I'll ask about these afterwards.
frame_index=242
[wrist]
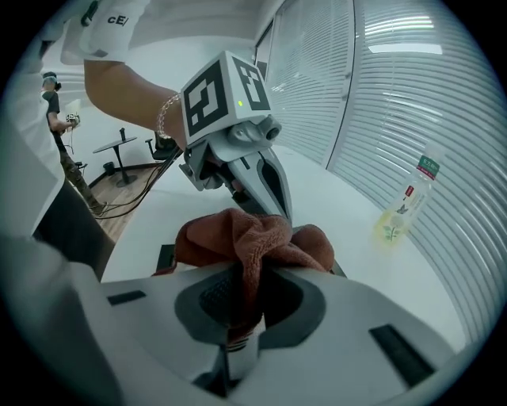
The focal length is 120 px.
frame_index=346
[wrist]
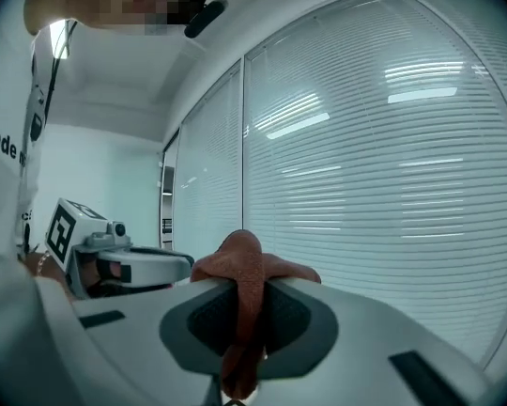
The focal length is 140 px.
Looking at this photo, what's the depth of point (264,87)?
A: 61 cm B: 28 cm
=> A: 61 cm
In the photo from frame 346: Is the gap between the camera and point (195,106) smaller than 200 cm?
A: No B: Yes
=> B: Yes
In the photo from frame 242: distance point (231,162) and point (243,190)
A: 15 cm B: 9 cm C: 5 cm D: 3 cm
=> D: 3 cm
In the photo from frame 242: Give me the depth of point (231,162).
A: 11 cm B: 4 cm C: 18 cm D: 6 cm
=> A: 11 cm
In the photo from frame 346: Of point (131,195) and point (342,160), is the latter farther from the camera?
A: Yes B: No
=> B: No
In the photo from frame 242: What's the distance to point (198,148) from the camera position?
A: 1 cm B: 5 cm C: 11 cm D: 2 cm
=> C: 11 cm
